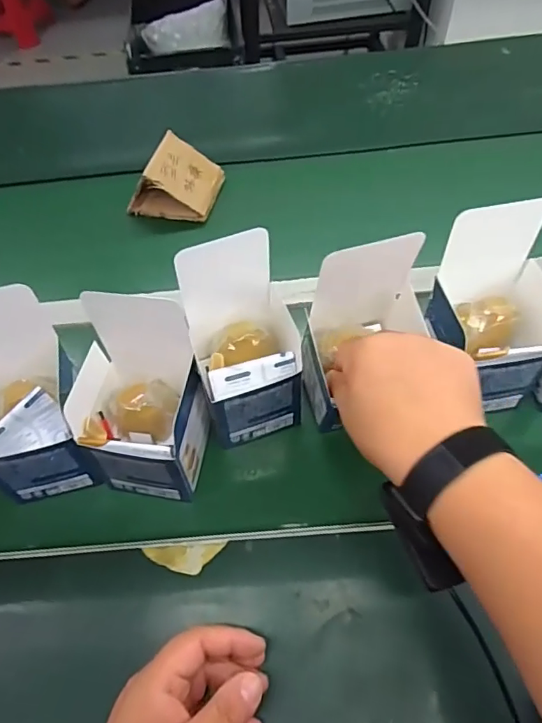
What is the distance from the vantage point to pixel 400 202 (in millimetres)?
916

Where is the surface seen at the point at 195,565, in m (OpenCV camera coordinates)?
(-0.063, 0.167, 0.417)

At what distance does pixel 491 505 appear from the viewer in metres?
0.273

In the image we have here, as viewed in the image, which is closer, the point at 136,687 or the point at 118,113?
the point at 136,687

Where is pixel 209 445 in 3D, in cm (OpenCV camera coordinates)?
(-6.1, 7.9, 48.3)

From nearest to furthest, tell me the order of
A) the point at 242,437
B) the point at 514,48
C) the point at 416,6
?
the point at 242,437
the point at 514,48
the point at 416,6

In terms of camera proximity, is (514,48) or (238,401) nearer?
(238,401)

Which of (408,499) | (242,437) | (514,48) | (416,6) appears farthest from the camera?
(416,6)

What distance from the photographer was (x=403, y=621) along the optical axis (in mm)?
391

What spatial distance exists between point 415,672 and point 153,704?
0.614 ft

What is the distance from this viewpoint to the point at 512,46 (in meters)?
0.912

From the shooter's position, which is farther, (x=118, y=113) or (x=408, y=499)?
(x=118, y=113)

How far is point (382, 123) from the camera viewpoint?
81.2 centimetres

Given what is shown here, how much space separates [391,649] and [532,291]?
317 mm

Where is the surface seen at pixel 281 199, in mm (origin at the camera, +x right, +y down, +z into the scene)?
(17, -293, 883)

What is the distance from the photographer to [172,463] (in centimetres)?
39.1

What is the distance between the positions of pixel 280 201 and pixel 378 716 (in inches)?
29.43

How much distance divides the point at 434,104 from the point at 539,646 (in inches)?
31.71

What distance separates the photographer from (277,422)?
1.560ft

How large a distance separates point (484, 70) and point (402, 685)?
89.8 centimetres

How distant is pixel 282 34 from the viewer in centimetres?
194.9

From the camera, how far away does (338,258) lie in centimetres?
36.2

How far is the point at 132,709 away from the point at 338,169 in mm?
818
